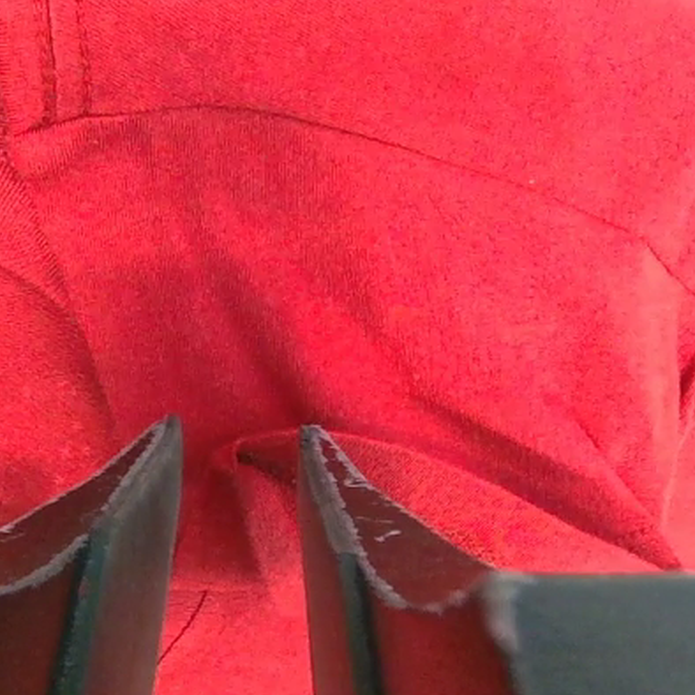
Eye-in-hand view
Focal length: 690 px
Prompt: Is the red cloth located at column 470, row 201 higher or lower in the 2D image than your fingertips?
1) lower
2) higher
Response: 2

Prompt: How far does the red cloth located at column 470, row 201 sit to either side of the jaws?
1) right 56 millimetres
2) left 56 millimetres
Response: 1

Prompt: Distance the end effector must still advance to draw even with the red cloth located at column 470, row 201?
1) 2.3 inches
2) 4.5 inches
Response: 1

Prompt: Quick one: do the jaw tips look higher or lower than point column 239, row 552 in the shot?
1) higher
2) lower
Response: 1

